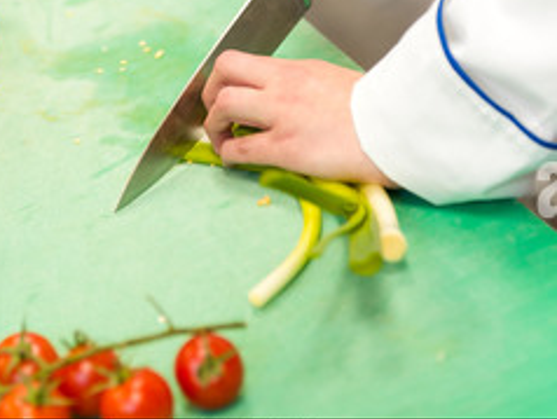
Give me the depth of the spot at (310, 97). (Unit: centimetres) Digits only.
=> 128.1
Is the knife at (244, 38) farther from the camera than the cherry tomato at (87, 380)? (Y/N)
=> Y
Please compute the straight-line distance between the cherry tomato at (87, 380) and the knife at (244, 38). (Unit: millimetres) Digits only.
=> 281
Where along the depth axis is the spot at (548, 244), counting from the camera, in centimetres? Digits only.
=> 121.9
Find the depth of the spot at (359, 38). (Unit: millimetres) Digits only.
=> 1787
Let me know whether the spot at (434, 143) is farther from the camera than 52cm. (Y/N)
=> Y
